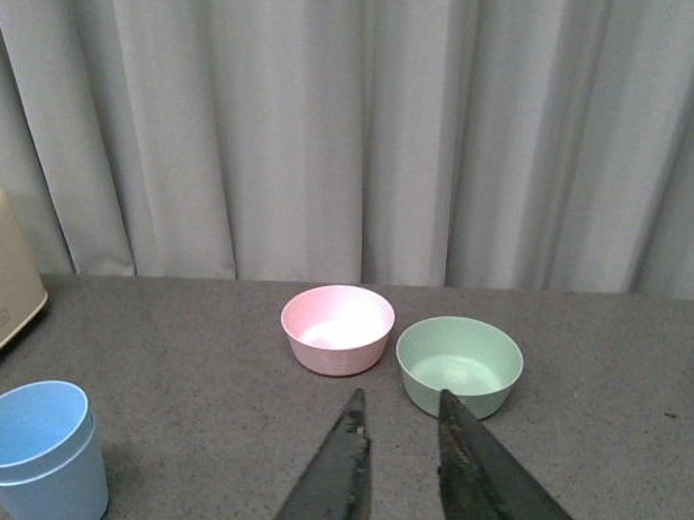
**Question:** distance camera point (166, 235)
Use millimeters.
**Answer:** Maybe 688 mm.

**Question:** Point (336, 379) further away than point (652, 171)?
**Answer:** no

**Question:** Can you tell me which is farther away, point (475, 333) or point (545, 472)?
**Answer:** My answer is point (475, 333).

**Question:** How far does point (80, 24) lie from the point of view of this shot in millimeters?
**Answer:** 590 mm from the camera.

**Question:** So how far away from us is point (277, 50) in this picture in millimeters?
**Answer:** Roughly 572 mm from the viewpoint.

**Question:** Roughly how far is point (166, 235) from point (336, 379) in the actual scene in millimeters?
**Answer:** That's roughly 316 mm.

